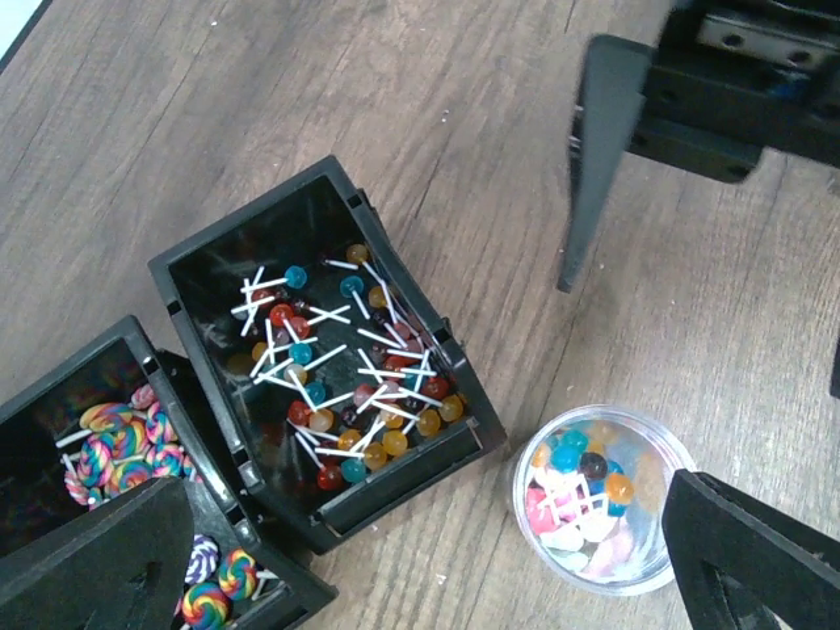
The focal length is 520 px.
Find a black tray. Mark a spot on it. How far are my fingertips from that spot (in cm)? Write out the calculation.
Where the fingertips would meet: pixel (428, 506), depth ≈ 9.5 cm
Black tray: pixel (316, 213), depth ≈ 30.9 cm
Forward = object depth − fingertip depth = 30.9 − 9.5 = 21.4 cm
Right of the fingertips ≈ -6.6 cm
Down from the fingertips ≈ -9.9 cm
Straight-line distance = √(forward² + right² + down²) = √(21.4² + (-6.6)² + (-9.9)²) = 24.5 cm
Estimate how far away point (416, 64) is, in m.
0.399
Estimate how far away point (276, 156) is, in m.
0.388
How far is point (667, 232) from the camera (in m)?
0.336
